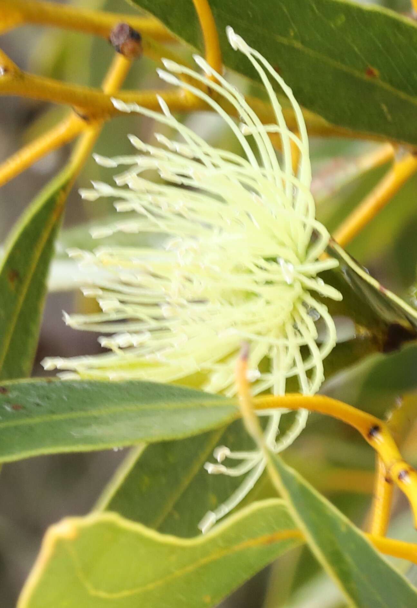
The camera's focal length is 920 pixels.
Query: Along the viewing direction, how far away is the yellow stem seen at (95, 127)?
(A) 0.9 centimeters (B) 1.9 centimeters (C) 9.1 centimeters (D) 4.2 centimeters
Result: (C) 9.1 centimeters
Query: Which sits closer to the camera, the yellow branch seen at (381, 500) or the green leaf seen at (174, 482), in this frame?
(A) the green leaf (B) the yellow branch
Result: (B) the yellow branch
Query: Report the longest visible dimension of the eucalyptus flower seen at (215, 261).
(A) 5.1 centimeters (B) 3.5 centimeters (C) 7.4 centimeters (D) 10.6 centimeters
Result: (A) 5.1 centimeters
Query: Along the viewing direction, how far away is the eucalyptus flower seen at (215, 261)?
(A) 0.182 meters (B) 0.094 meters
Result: (B) 0.094 meters
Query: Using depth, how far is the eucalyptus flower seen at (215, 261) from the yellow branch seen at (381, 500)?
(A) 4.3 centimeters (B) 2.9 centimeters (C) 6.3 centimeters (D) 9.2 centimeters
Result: (B) 2.9 centimeters
